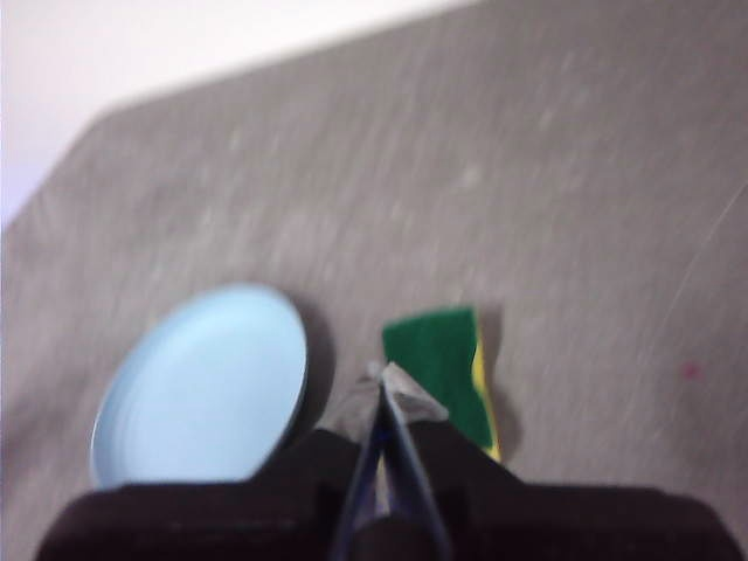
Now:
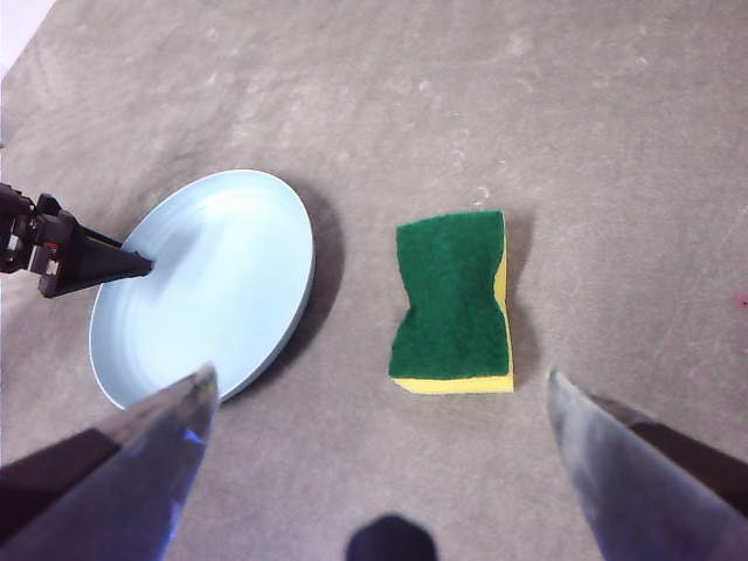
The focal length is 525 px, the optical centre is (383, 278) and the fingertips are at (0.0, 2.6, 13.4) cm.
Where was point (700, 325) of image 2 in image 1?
[657, 393]
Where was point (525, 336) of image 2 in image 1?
[506, 415]
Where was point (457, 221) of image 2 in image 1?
[435, 317]
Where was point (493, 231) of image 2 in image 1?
[467, 324]
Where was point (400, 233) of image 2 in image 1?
[385, 331]
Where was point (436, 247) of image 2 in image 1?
[418, 340]
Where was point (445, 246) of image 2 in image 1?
[426, 339]
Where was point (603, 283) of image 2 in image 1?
[568, 364]
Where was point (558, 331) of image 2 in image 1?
[535, 409]
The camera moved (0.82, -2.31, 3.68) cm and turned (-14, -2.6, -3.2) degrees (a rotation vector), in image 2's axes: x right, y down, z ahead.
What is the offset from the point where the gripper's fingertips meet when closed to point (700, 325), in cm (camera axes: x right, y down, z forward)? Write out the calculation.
Match in image 1: (657, 393)
Lens distortion: small
With the camera's turn undone = (657, 393) rotated by (14, 2.6, 3.2) degrees = (677, 280)
Parallax in y = 280 - 325 = -45 px
Pixels from centre = 280 - 278 = 2 px
Depth = (focal length * move down - pixels from centre * move ahead) / parallax = (525 * (-2.31) - 2 * 3.68) / (-45) = (-1212.75 - 7.36) / (-45) = -1220.11 / (-45) = 27.1 cm
Right of the camera ≈ 16.2 cm
Down from the camera ≈ 2.4 cm
From the fingertips = (right, down, depth) - fingertips = (16.2, 2.4, 27.1) - (0.0, 2.6, 13.4) = (16.2, -0.2, 13.7) cm
Between the fingers? no
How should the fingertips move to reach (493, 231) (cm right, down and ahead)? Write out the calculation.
Match in image 1: (467, 324)
Lens distortion: small
With the camera's turn undone = (467, 324) rotated by (14, 2.6, 3.2) degrees = (493, 200)
Parallax in y = 200 - 231 = -31 px
Pixels from centre = 200 - 278 = -78 px
Depth = (focal length * move down - pixels from centre * move ahead) / parallax = (525 * (-2.31) - (-78) * 3.68) / (-31) = (-1212.75 - (-287.04)) / (-31) = -925.71 / (-31) = 29.9 cm
Right of the camera = (x - centre x) * depth / focal length = (493 - 383) * 29.9 / 525 = 6.3 cm
Down from the camera = (y - centre y) * depth / focal length = (231 - 278) * 29.9 / 525 = -2.7 cm
From the fingertips = (right, down, depth) - fingertips = (6.3, -2.7, 29.9) - (0.0, 2.6, 13.4) = (6.3, -5.3, 16.5) cm
Between the fingers? no
